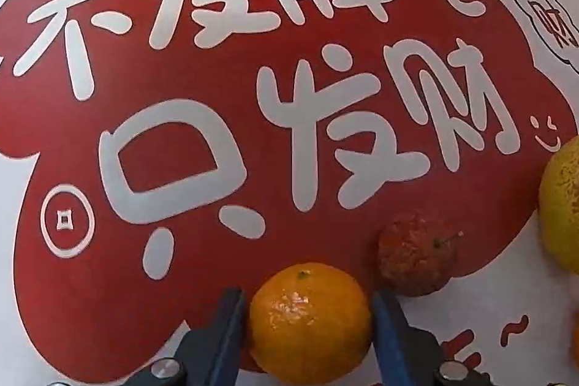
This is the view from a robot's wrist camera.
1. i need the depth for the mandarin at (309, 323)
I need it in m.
0.103
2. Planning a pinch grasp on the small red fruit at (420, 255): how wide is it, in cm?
3.0
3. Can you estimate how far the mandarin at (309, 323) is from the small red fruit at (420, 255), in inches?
1.9
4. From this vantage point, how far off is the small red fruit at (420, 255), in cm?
12.7
